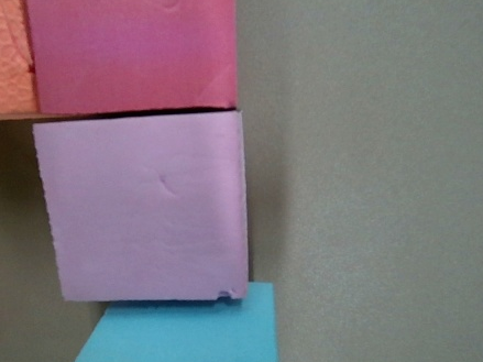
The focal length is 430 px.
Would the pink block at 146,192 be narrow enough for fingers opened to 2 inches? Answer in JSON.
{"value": false}
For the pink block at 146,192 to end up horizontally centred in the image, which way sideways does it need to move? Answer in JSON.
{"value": "right"}
